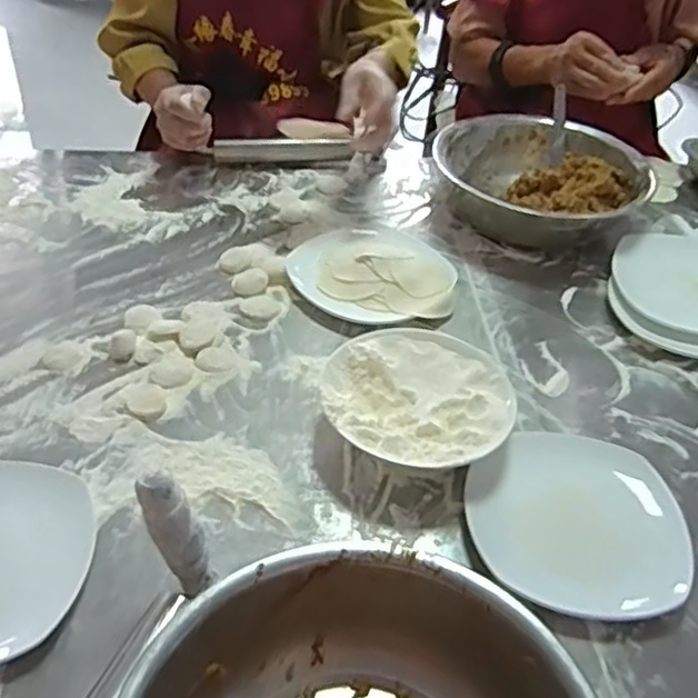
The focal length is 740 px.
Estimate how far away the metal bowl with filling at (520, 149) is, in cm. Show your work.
Edges: (432, 157), (657, 181)
Actual size ≈ 31.3 cm
Size in the image = √((657 − 432)² + (181 − 157)²) = 226 px
Distance = focal length × actual size / size in the image = 740 × 31.3 / 226 = 102.5 cm
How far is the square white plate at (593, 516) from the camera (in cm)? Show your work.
Edges: (467, 526), (688, 526)
Actual size ≈ 18.8 cm
Size in the image = 688 − 467 = 221 px
Distance = focal length × actual size / size in the image = 740 × 18.8 / 221 = 63.0 cm
